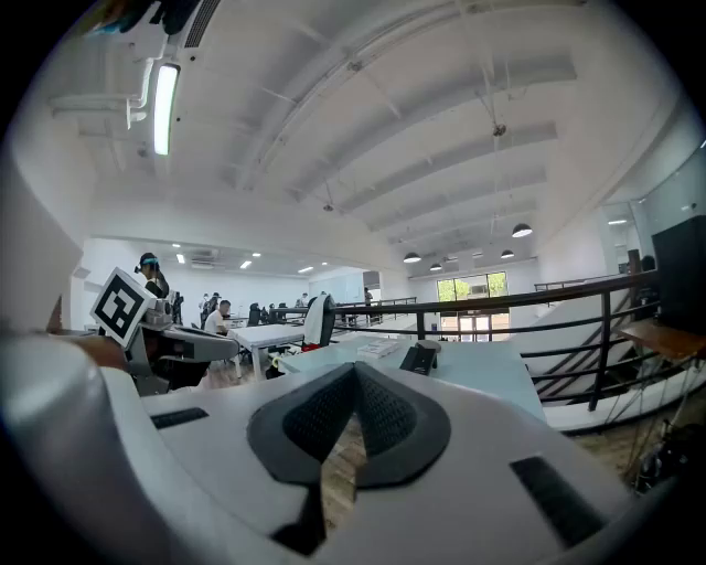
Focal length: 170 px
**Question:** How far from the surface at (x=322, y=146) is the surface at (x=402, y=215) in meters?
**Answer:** Around 3.41 meters.

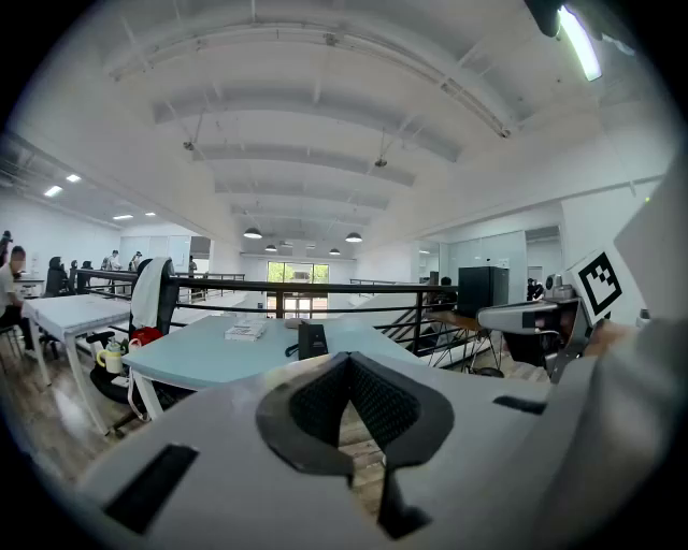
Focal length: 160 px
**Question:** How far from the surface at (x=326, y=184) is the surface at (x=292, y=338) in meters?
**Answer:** Around 4.71 meters.

